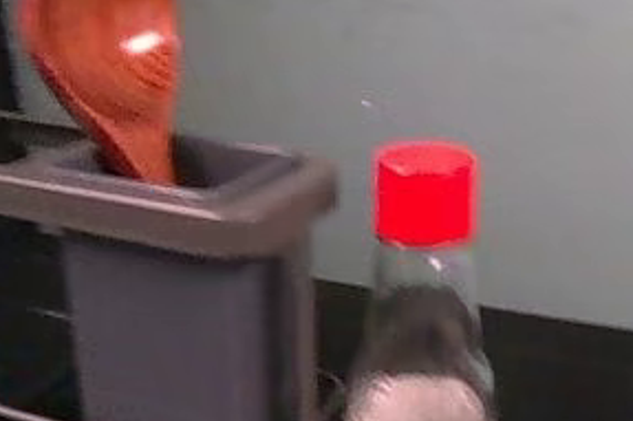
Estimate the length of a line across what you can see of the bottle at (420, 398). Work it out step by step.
Actual span ≈ 4.3 cm
Edges: (349, 398), (492, 398)
Apparent span = 492 - 349 = 143 px
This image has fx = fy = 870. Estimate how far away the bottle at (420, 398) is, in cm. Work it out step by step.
Depth = focal length × actual span / apparent span = 870 × 4.3 / 143 = 26.2 cm
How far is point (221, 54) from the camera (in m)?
0.872
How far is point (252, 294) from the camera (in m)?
0.245
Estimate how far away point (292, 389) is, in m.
0.274
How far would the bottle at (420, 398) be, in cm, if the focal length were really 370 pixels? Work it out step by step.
Depth = focal length × actual span / apparent span = 370 × 4.3 / 143 = 11.1 cm
